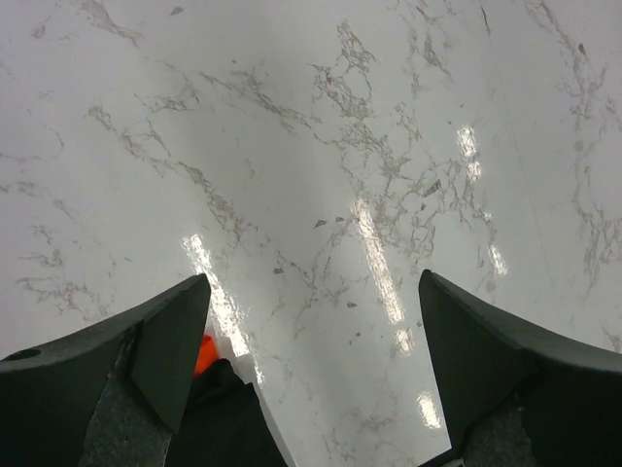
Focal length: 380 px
please estimate depth for the table at (292,126) Answer: Approximately 363 millimeters.
Estimate depth: pixel (48,34). Answer: Approximately 310 millimeters.
Which has the larger distance to the camera, pixel (203,407) or pixel (345,264)? Answer: Pixel (345,264).
hey which is further back, pixel (186,221) or pixel (394,413) Answer: Pixel (394,413).
Camera-to-pixel (105,264) range? Answer: Approximately 340 millimeters.
